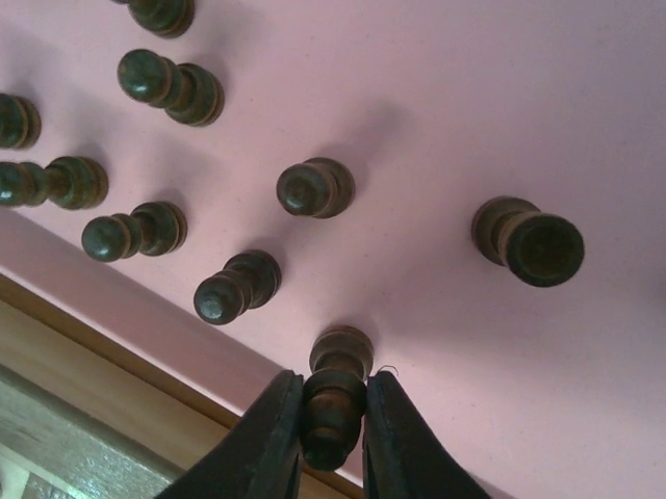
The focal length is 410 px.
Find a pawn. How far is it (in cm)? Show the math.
Location: (185, 90)
Edge pixels: (120, 60), (221, 110)
Size in the image = √((221 − 120)² + (110 − 60)²) = 113 px
Actual size ≈ 2.7 cm
Depth = focal length × actual size ÷ size in the image = 410 × 2.7 ÷ 113 = 9.8 cm
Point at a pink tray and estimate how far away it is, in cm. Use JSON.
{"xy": [454, 104], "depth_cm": 9.8}
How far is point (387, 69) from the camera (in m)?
0.099
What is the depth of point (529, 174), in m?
0.098
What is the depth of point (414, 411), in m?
0.071
